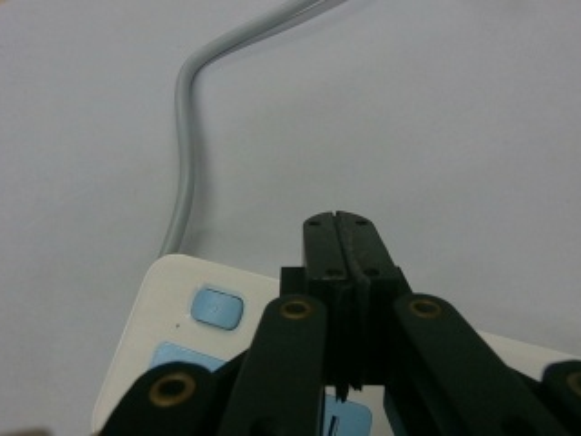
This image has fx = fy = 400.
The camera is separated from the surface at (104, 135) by 21.1 cm.
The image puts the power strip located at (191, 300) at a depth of 14.1 cm.
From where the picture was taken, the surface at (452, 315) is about 6.8 cm away.
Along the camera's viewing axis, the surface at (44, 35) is 24.6 cm out.
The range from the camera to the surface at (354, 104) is 19.0 cm.
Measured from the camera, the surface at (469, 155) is 17.2 cm away.
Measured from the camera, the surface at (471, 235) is 16.0 cm away.
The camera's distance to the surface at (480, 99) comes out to 18.0 cm.
